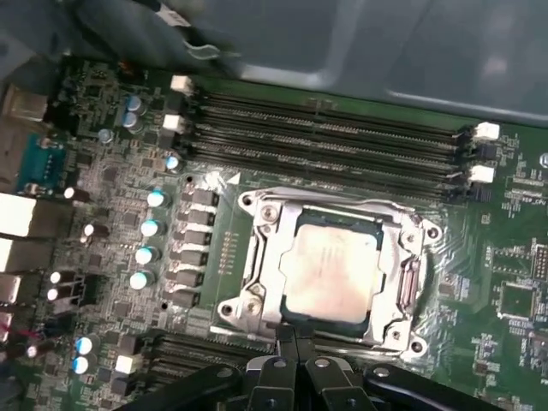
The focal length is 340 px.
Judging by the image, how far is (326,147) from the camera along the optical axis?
17.5 centimetres

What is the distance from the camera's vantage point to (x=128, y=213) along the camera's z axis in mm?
176

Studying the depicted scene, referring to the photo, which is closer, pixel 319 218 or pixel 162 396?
pixel 162 396

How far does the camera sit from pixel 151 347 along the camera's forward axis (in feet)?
0.53

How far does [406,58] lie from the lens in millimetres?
141

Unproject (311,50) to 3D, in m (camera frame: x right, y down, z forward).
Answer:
(0.017, -0.070, 0.150)

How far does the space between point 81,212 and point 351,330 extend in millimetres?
150

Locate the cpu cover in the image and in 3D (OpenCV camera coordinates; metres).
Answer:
(402, 287), at (0.063, 0.037, 0.162)

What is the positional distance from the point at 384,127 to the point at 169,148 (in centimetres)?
10.8

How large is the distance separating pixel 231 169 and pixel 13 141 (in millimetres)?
105

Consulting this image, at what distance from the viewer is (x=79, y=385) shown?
0.17 meters

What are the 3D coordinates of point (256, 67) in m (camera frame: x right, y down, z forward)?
(-0.008, -0.072, 0.172)

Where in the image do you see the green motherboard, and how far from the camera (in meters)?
(513,257), 0.167 meters

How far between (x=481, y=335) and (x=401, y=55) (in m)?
0.14

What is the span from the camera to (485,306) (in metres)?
0.17

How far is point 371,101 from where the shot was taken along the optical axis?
177 mm

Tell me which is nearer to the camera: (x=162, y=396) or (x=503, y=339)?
(x=162, y=396)

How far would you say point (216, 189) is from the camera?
17.6 cm
